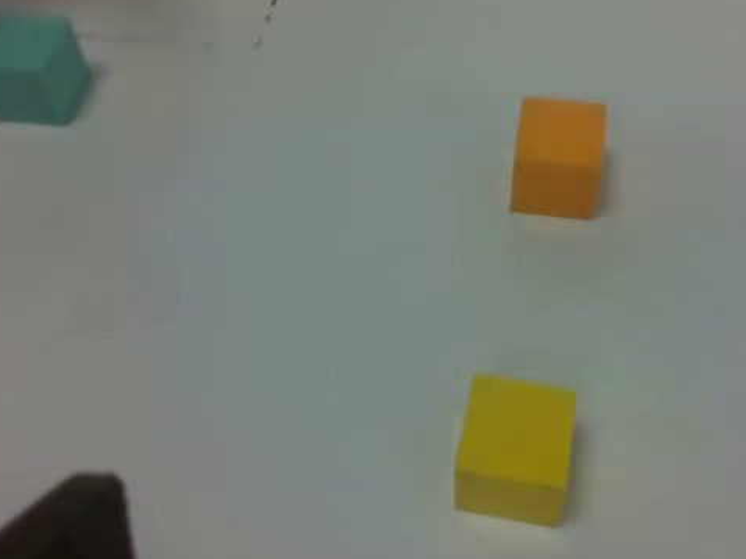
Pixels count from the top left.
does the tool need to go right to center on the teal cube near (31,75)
No.
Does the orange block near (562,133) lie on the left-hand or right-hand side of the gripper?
Right!
